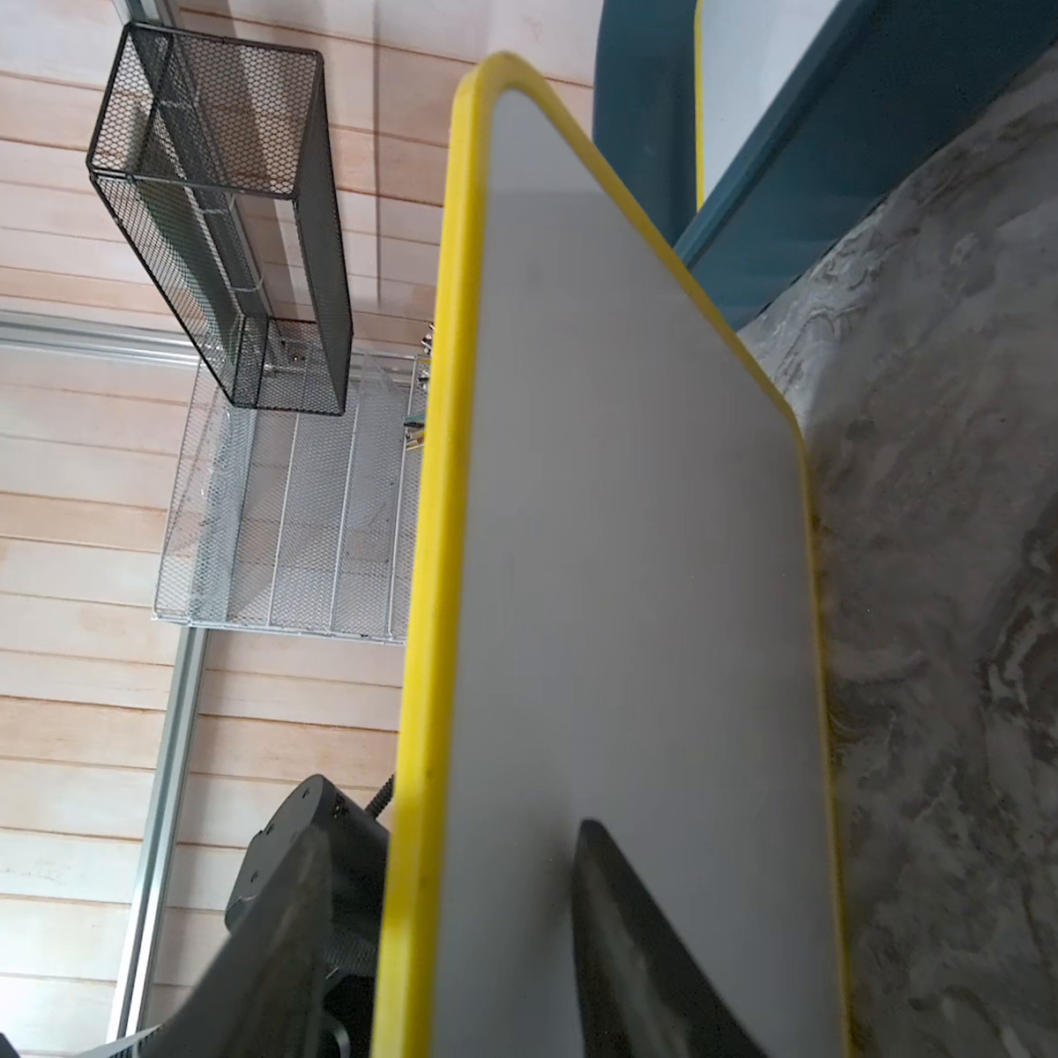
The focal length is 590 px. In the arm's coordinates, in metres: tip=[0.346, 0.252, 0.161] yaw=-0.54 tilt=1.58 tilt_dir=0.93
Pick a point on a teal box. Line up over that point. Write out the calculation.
Teal box: pixel (833, 138)
Where the gripper would land: (535, 867)
Offset right in the image ≈ 0.133 m
Offset up in the image ≈ 0.138 m
Image right, in the arm's axes = (cos(yaw), sin(yaw)) = (cos(-0.54), sin(-0.54)) = (0.858, -0.514)
Image up, in the arm's axes = (-sin(yaw), cos(yaw)) = (0.514, 0.858)
Move = offset right · image right + offset up · image up = 0.133 · (0.858, -0.514) + 0.138 · (0.514, 0.858) = (0.185, 0.050) m
Target = tip + move = (0.346, 0.252) + (0.185, 0.050) = (0.531, 0.302) m
Length of the move = √(0.185² + 0.050²) = 0.192 m
Already lined up (within 0.02 m)? 0.192 ≥ 0.02, so no
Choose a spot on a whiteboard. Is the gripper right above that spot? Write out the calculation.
Whiteboard: pixel (629, 548)
Where the gripper would land: (535, 867)
Offset right in the image ≈ 0.036 m
Offset up in the image ≈ 0.044 m
Image right, in the arm's axes = (cos(yaw), sin(yaw)) = (cos(-0.54), sin(-0.54)) = (0.858, -0.514)
Image up, in the arm's axes = (-sin(yaw), cos(yaw)) = (0.514, 0.858)
Move = offset right · image right + offset up · image up = 0.036 · (0.858, -0.514) + 0.044 · (0.514, 0.858) = (0.054, 0.019) m
Target = tip + move = (0.346, 0.252) + (0.054, 0.019) = (0.400, 0.271) m
Length of the move = √(0.054² + 0.019²) = 0.057 m
Lined up (within 0.02 m)? 0.057 ≥ 0.02, so no
